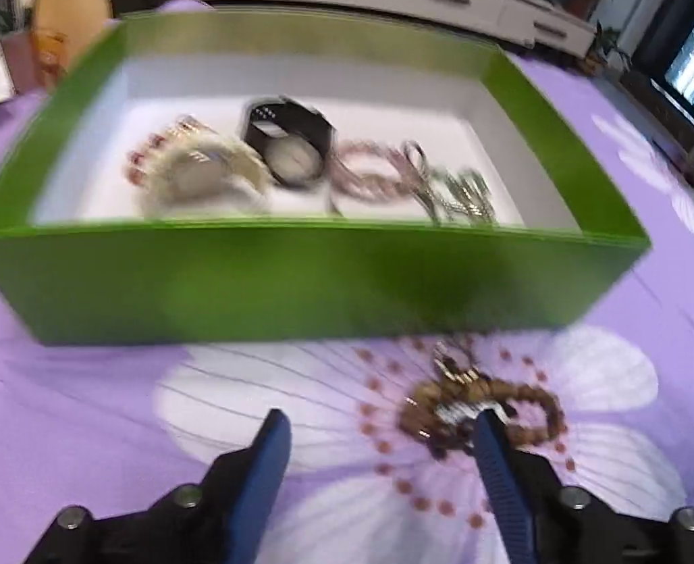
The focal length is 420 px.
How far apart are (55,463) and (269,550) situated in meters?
0.092

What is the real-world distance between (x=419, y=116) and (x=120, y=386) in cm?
27.7

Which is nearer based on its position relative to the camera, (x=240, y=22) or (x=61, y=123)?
(x=61, y=123)

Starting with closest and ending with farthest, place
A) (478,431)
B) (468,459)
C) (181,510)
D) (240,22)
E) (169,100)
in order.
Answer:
(181,510), (478,431), (468,459), (240,22), (169,100)

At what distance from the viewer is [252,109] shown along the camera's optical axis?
232 millimetres

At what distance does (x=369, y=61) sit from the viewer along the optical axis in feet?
0.887

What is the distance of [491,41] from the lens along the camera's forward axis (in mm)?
1745

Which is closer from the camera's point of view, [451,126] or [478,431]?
[478,431]

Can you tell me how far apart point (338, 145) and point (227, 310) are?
0.156 meters

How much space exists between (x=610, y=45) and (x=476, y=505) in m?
2.852

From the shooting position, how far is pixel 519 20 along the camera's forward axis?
5.306 ft

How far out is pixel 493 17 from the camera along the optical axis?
1604 mm

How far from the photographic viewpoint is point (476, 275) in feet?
0.496

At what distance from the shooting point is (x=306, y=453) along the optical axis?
0.148 metres

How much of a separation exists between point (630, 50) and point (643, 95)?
1.074 ft

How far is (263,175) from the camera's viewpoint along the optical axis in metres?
0.193

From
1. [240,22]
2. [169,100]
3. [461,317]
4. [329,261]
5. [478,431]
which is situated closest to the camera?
[478,431]

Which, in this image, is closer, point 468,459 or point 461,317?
point 468,459

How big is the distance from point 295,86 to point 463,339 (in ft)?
0.707

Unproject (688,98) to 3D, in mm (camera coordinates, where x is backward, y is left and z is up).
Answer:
(-1903, -2275, 1323)

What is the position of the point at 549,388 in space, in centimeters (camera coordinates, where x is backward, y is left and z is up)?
(-18.3, -10.0, -5.2)

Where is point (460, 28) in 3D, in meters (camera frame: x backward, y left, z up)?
(-1.673, -0.515, 1.230)

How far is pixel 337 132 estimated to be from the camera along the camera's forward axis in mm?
271
